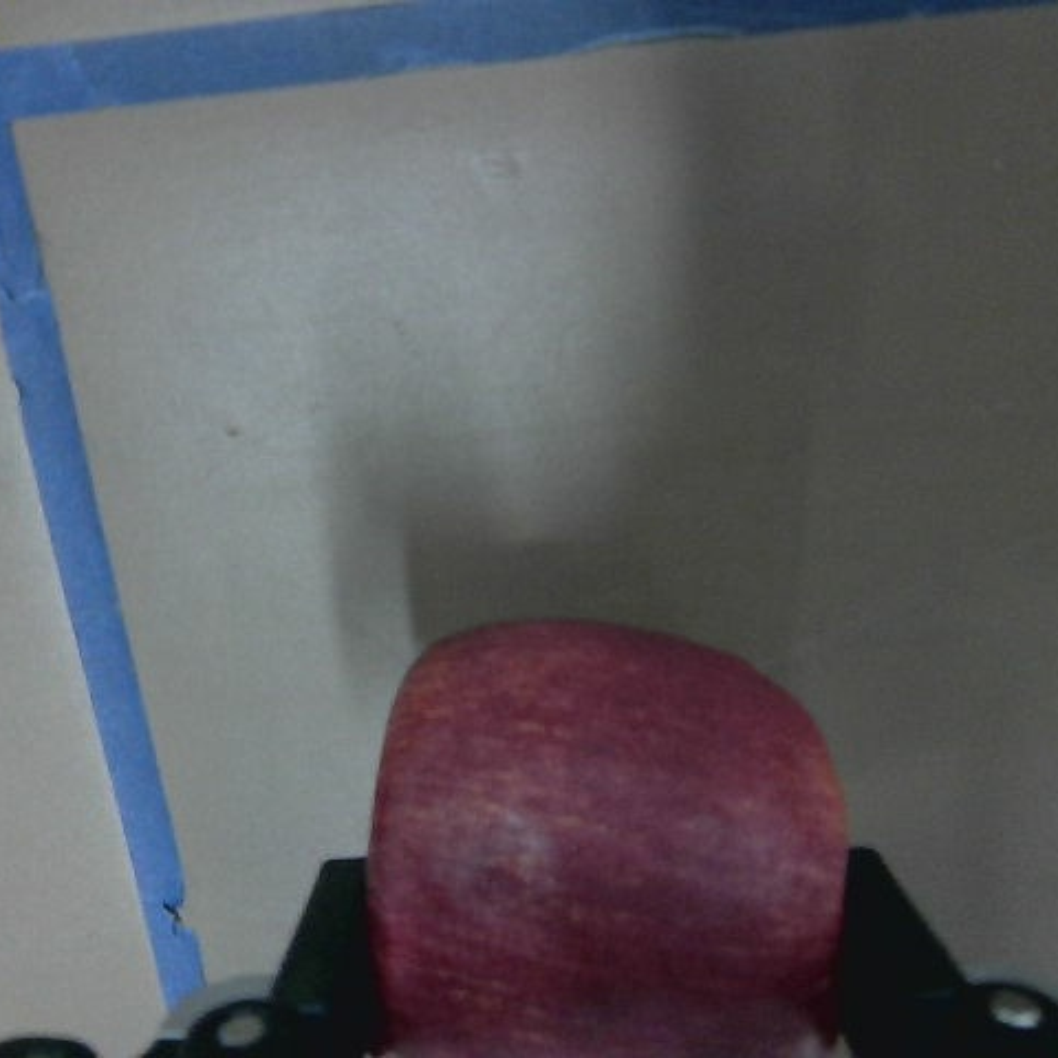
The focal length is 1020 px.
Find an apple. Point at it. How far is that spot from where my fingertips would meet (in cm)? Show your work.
Where the fingertips would meet: at (594, 899), depth ≈ 16.0 cm
Apple: at (609, 843), depth ≈ 12.9 cm
Forward = object depth − fingertip depth = 12.9 − 16.0 = -3.1 cm
Right of the fingertips ≈ 0.0 cm
Down from the fingertips ≈ -1.8 cm
Distance = √(forward² + right² + down²) = √((-3.1)² + 0.0² + (-1.8)²) = 3.6 cm
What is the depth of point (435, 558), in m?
0.184
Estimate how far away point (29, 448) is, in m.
0.180
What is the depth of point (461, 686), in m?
0.144
